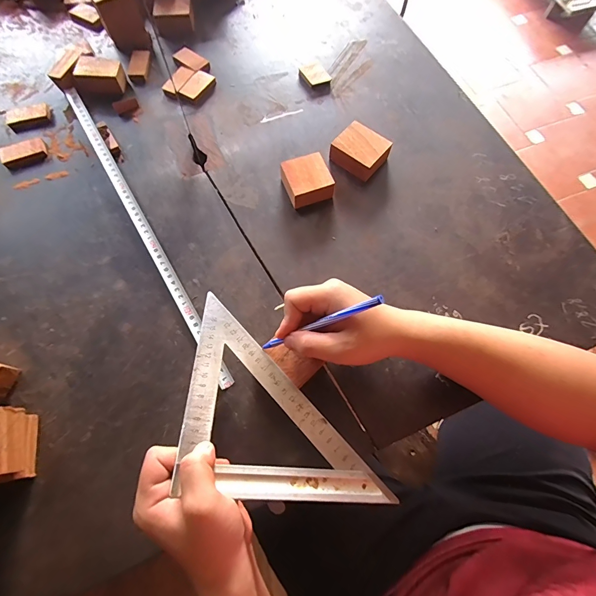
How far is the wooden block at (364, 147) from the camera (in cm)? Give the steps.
Edges: (336, 136), (382, 165)
Physical size ≈ 7.3 cm
Apparent size = √((382 - 336)² + (165 - 136)²) = 54 px
Focal length ≈ 340 px
Depth = focal length · physical size / apparent size = 340 · 7.3 / 54 = 46.0 cm
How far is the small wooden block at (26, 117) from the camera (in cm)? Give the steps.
Edges: (5, 122), (52, 112)
Physical size ≈ 6.8 cm
Apparent size = √((52 - 5)² + (122 - 112)²) = 48 px
Depth = focal length · physical size / apparent size = 340 · 6.8 / 48 = 48.2 cm
